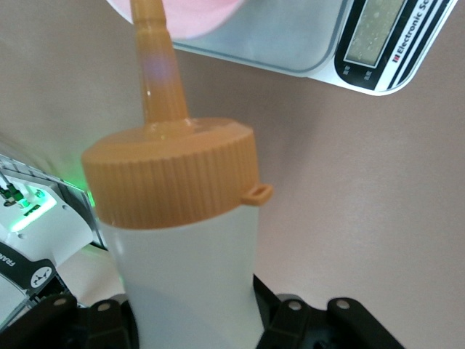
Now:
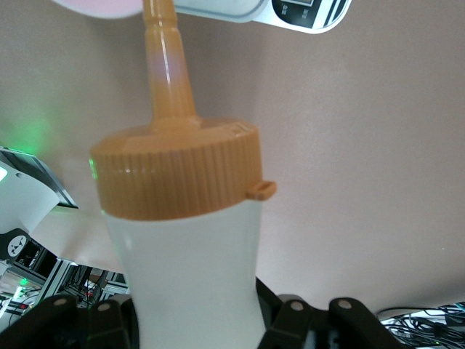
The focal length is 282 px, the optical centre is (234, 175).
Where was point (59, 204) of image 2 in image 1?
[92, 243]
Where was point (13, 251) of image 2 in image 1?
[36, 281]
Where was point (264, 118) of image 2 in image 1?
[312, 182]
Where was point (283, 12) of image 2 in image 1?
[345, 72]
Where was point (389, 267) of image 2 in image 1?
out of view
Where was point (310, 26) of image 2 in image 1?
[372, 88]
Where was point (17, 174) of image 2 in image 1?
[63, 206]
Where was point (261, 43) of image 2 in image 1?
[318, 104]
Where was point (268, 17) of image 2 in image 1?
[328, 75]
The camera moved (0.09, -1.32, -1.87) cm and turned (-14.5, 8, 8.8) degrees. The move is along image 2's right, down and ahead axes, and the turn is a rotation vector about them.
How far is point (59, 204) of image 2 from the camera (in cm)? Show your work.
Match in image 1: (92, 243)
Lens distortion: small
Corrected for the turn = (92, 243) rotated by (14.5, -8, -8.8) degrees = (53, 198)
Parallax in x = 53 - 59 = -6 px, too small to triangulate
Depth: about 61.3 cm
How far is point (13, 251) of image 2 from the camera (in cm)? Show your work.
Match in image 1: (36, 281)
Lens distortion: small
Corrected for the turn = (36, 281) rotated by (14.5, -8, -8.8) degrees = (4, 244)
Parallax in x = 4 - 13 = -9 px, too small to triangulate
Depth: about 47.2 cm
